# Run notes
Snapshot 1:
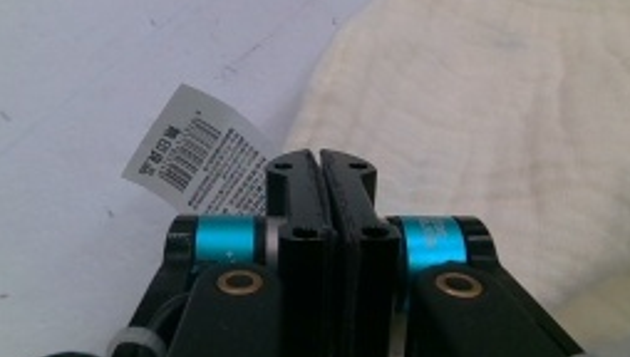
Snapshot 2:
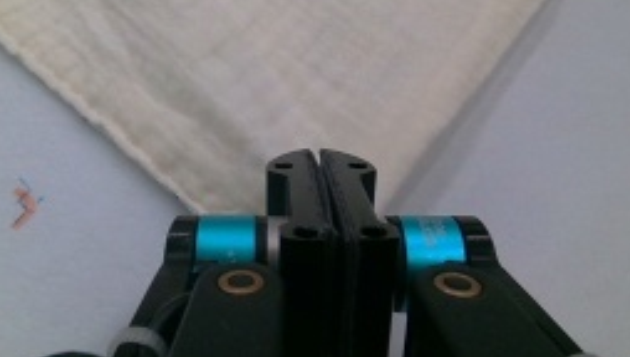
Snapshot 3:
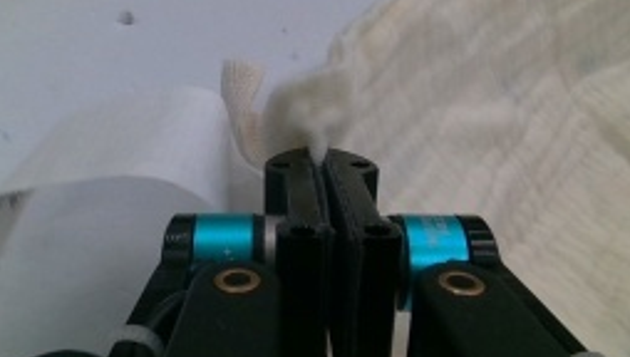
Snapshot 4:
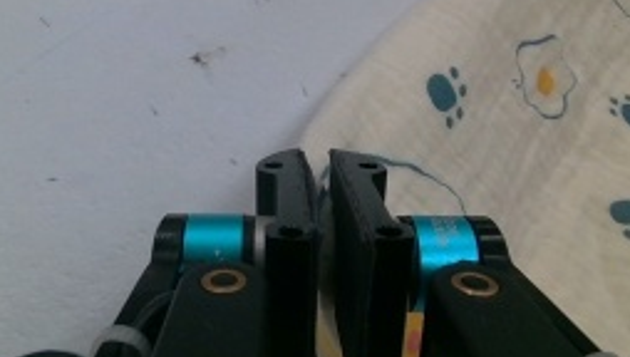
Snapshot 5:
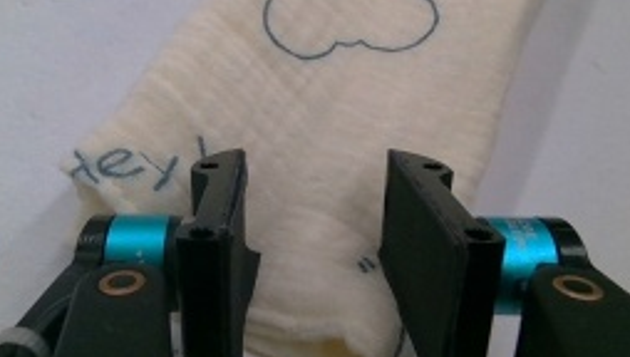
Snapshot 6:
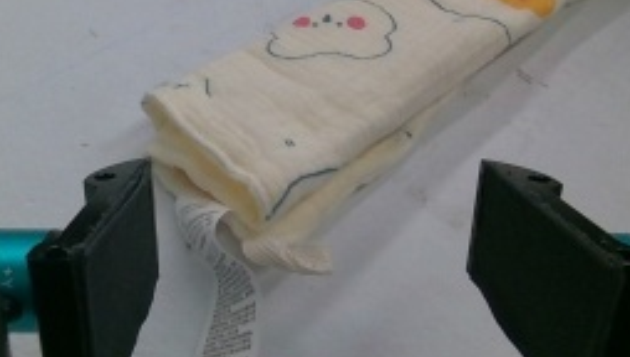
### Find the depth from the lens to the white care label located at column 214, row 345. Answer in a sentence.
The camera is separated from the white care label located at column 214, row 345 by 16.0 centimeters.

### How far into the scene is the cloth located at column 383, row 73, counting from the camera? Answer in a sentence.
The camera's distance to the cloth located at column 383, row 73 comes out to 19.9 centimeters.

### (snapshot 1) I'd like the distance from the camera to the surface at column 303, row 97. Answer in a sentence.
The depth of the surface at column 303, row 97 is 18.0 centimeters.

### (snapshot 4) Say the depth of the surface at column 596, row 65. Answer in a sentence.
The z-distance from the camera to the surface at column 596, row 65 is 21.2 centimeters.

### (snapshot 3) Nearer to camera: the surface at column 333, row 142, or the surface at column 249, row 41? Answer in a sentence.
Out of the surface at column 333, row 142 and the surface at column 249, row 41, closest to the camera is the surface at column 333, row 142.

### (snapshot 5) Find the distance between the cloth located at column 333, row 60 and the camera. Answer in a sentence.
Along the camera's viewing axis, the cloth located at column 333, row 60 is 13.7 centimeters out.

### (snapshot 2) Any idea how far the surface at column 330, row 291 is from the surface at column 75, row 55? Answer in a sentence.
In the real scene, the surface at column 330, row 291 and the surface at column 75, row 55 are separated by 11.0 centimeters, point to point.

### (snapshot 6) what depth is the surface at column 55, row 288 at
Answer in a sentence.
The depth of the surface at column 55, row 288 is 6.9 centimeters.

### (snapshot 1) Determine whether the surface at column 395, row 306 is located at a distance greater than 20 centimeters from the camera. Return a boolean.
False

